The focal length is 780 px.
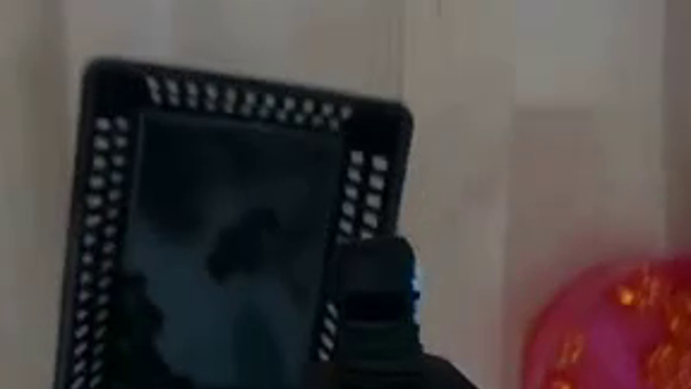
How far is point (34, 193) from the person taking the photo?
30.9 centimetres

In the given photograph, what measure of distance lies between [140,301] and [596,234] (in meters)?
0.20

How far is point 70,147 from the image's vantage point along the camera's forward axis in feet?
1.01

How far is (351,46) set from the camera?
12.78 inches

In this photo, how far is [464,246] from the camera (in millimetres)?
341

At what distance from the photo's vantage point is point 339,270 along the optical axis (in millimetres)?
106

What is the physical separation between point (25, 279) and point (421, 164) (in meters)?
0.17

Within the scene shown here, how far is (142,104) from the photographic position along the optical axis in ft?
0.94

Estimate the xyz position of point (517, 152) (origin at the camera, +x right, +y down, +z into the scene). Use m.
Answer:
(0.072, -0.017, 0.341)

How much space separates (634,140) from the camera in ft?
1.15

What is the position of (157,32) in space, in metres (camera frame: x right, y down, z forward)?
(-0.075, -0.064, 0.311)

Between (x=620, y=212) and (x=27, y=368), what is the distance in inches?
10.39

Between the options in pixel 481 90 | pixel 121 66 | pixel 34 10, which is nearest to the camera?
pixel 121 66

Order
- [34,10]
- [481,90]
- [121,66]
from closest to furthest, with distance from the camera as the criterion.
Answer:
[121,66], [34,10], [481,90]

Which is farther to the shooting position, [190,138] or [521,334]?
[521,334]

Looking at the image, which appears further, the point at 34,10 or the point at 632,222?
the point at 632,222

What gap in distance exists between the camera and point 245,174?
31.8 cm

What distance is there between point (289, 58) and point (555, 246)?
14.1cm

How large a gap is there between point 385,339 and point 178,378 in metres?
0.24

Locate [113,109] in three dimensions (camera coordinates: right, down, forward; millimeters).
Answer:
(-81, -29, 271)

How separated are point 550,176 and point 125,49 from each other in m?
0.18

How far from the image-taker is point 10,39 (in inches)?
11.88
